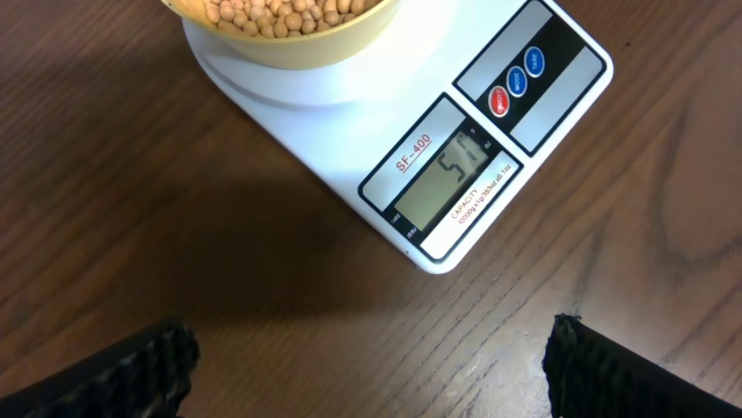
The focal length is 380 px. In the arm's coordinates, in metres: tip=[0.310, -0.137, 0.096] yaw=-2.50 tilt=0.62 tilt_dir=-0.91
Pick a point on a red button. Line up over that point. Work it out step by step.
Red button: at (499, 94)
Spot straight below the gripper: (375, 309)
Offset right in the picture: about 0.062 m
Offset up in the picture: about 0.106 m
Picture right, in the arm's axes = (cos(yaw), sin(yaw)) = (cos(-2.50), sin(-2.50)) = (-0.801, -0.598)
Picture up, in the arm's axes = (-sin(yaw), cos(yaw)) = (0.598, -0.801)
Move = offset right * picture right + offset up * picture up = 0.062 * (-0.801, -0.598) + 0.106 * (0.598, -0.801) = (0.014, -0.122) m
New position = tip + move = (0.310, -0.137) + (0.014, -0.122) = (0.324, -0.259) m
Length of the move = sqrt(0.014^2 + (-0.122)^2) = 0.123 m
Lined up before the move (within 0.02 m)? 0.123 >= 0.02, so no
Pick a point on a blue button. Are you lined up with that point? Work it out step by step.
Blue button: at (535, 58)
Spot straight below the gripper: (375, 309)
Offset right in the picture: about 0.082 m
Offset up in the picture: about 0.126 m
Picture right, in the arm's axes = (cos(yaw), sin(yaw)) = (cos(-2.50), sin(-2.50)) = (-0.801, -0.598)
Picture up, in the arm's axes = (-sin(yaw), cos(yaw)) = (0.598, -0.801)
Move = offset right * picture right + offset up * picture up = 0.082 * (-0.801, -0.598) + 0.126 * (0.598, -0.801) = (0.010, -0.150) m
New position = tip + move = (0.310, -0.137) + (0.010, -0.150) = (0.320, -0.287) m
Length of the move = sqrt(0.010^2 + (-0.150)^2) = 0.150 m
Lined up (within 0.02 m)? 0.150 >= 0.02, so no
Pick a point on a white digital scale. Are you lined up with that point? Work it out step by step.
White digital scale: at (426, 123)
Spot straight below the gripper: (375, 309)
Offset right in the picture: about 0.024 m
Offset up in the picture: about 0.089 m
Picture right, in the arm's axes = (cos(yaw), sin(yaw)) = (cos(-2.50), sin(-2.50)) = (-0.801, -0.598)
Picture up, in the arm's axes = (-sin(yaw), cos(yaw)) = (0.598, -0.801)
Move = offset right * picture right + offset up * picture up = 0.024 * (-0.801, -0.598) + 0.089 * (0.598, -0.801) = (0.034, -0.086) m
New position = tip + move = (0.310, -0.137) + (0.034, -0.086) = (0.344, -0.223) m
Length of the move = sqrt(0.034^2 + (-0.086)^2) = 0.092 m
Lined up (within 0.02 m)? 0.092 >= 0.02, so no
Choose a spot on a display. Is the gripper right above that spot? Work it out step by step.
Display: at (449, 172)
Spot straight below the gripper: (375, 309)
Offset right in the picture: about 0.035 m
Offset up in the picture: about 0.066 m
Picture right, in the arm's axes = (cos(yaw), sin(yaw)) = (cos(-2.50), sin(-2.50)) = (-0.801, -0.598)
Picture up, in the arm's axes = (-sin(yaw), cos(yaw)) = (0.598, -0.801)
Move = offset right * picture right + offset up * picture up = 0.035 * (-0.801, -0.598) + 0.066 * (0.598, -0.801) = (0.011, -0.074) m
New position = tip + move = (0.310, -0.137) + (0.011, -0.074) = (0.321, -0.211) m
Length of the move = sqrt(0.011^2 + (-0.074)^2) = 0.075 m
Lined up (within 0.02 m)? 0.075 >= 0.02, so no
